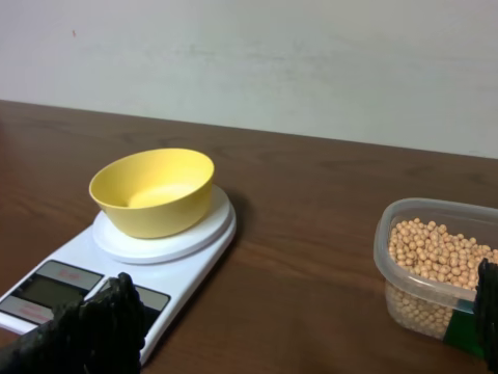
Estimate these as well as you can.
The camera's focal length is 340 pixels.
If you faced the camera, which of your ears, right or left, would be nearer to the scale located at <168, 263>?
right
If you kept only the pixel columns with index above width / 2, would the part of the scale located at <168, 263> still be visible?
no
